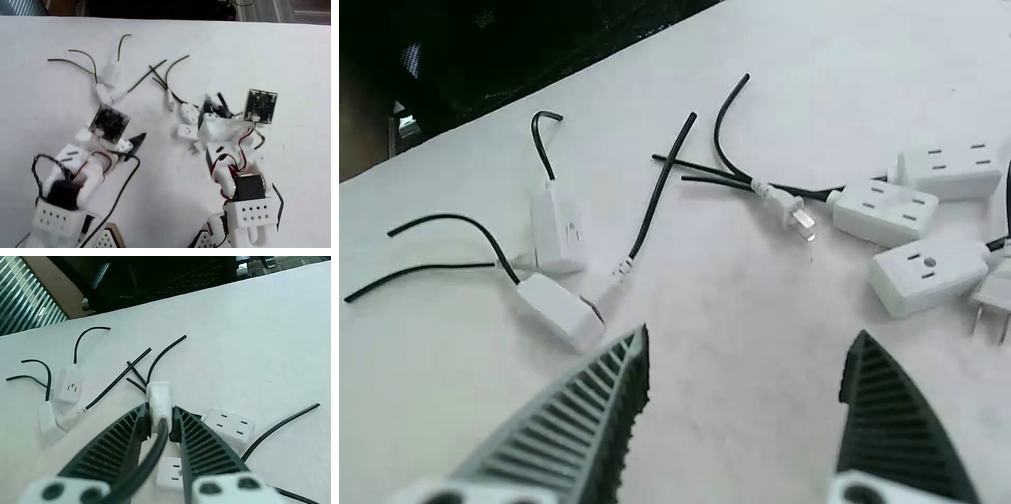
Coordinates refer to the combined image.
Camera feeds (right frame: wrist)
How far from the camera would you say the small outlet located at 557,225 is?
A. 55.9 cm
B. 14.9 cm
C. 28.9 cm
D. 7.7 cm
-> C
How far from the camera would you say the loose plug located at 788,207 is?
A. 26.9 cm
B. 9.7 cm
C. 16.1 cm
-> A
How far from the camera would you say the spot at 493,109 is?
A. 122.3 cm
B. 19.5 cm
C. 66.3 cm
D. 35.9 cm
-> C
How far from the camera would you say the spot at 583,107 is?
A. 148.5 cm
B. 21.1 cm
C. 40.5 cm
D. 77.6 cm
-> C
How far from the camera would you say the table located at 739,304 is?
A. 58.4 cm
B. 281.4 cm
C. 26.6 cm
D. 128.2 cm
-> C
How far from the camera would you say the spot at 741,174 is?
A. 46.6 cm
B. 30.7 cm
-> B
